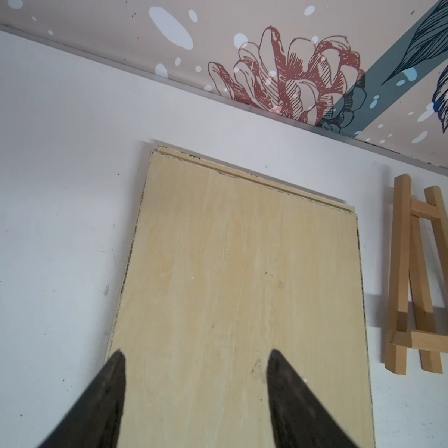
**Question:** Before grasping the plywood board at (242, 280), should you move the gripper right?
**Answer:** yes

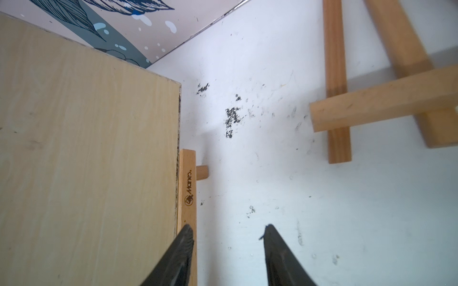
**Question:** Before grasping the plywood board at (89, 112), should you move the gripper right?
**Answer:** no

